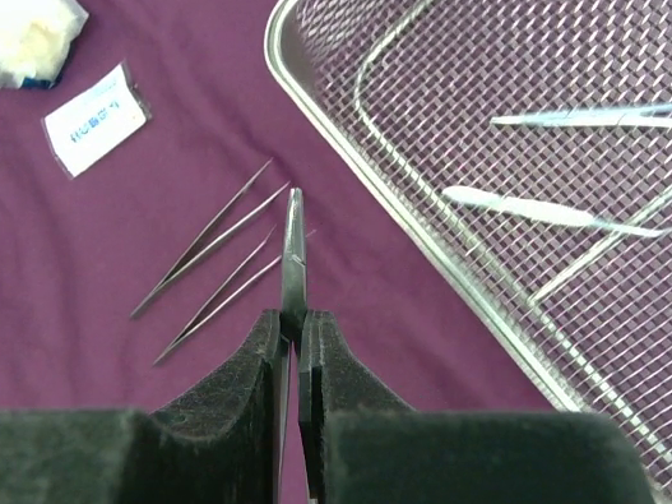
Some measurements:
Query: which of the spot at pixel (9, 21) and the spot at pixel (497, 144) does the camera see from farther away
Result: spot at pixel (9, 21)
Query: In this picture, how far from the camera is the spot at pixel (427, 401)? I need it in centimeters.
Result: 26.0
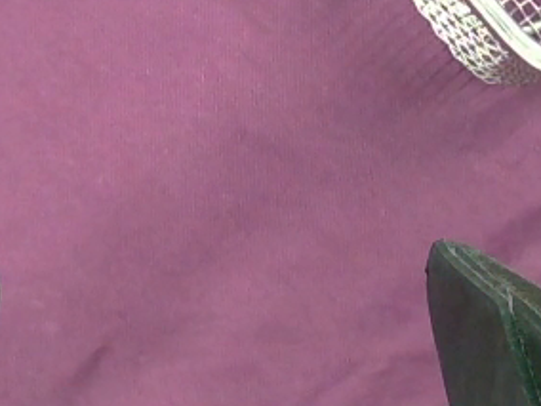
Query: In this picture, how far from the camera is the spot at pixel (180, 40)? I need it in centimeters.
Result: 27.4
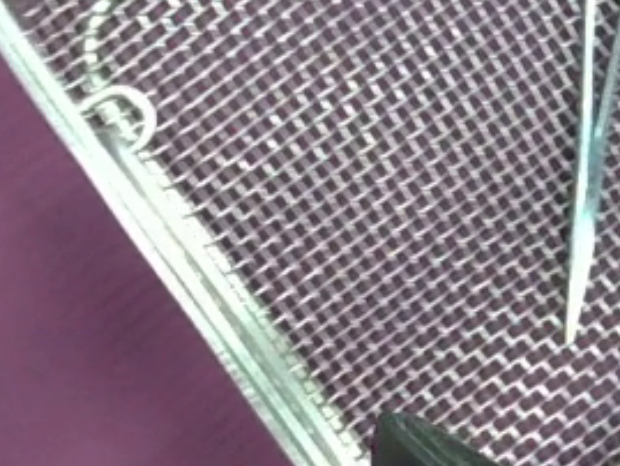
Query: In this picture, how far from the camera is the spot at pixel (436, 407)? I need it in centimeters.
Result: 28.1
